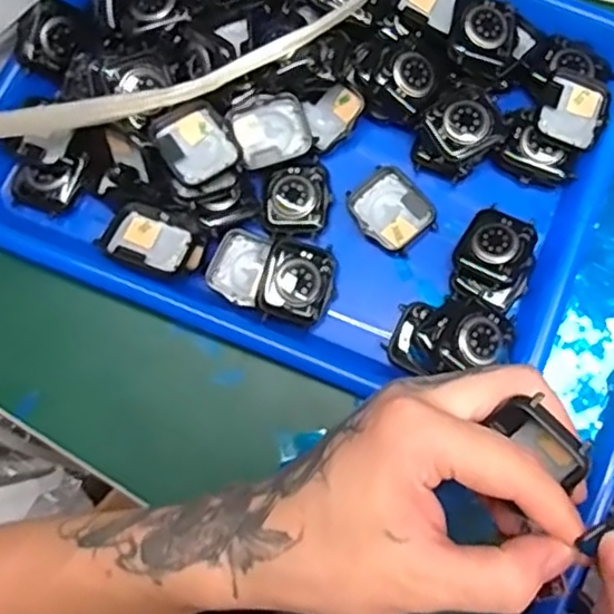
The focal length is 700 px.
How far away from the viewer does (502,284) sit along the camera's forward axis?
35.4 centimetres

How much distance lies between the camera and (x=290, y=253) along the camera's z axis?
37.8cm

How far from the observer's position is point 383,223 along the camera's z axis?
15.25 inches

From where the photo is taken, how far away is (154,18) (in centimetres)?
39.4

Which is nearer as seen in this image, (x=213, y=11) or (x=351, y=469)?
(x=351, y=469)

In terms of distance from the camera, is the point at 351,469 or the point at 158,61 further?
the point at 158,61

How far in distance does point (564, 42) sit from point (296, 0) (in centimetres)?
15.6

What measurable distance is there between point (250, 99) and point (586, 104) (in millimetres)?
187

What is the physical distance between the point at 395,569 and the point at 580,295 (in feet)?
0.665

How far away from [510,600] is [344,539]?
57 millimetres

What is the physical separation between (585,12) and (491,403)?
248 mm

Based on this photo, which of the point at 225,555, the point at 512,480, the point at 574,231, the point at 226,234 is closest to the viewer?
the point at 512,480

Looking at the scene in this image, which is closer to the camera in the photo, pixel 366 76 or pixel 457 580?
pixel 457 580

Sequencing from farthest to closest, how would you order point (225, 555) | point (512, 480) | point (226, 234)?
1. point (226, 234)
2. point (225, 555)
3. point (512, 480)

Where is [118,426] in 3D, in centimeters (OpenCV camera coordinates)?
(-9.8, 6.3, 40.8)

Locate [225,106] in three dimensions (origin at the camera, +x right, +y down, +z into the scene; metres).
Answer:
(-0.042, -0.109, 0.383)

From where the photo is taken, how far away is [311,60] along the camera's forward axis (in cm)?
37.3

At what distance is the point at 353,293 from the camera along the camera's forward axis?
39.0cm

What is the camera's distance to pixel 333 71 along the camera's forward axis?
378 mm

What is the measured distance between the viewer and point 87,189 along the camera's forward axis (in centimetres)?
41.3

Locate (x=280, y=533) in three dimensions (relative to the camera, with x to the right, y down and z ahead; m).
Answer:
(-0.007, 0.076, 0.247)

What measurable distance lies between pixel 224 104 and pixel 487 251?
6.37 inches

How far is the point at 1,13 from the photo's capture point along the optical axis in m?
0.392
